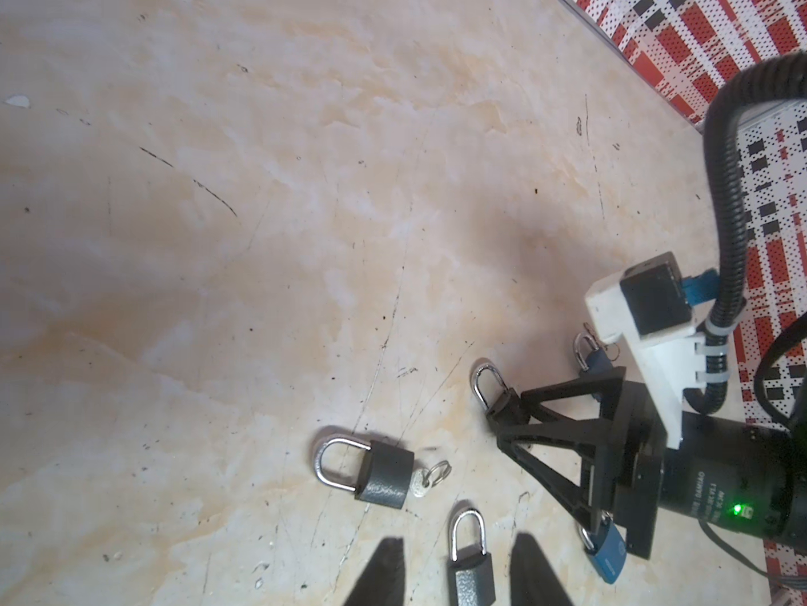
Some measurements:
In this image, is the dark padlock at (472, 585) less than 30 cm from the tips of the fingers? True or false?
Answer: true
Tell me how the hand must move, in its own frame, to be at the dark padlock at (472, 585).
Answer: 1.2 cm right, 15.5 cm down and 9.4 cm forward
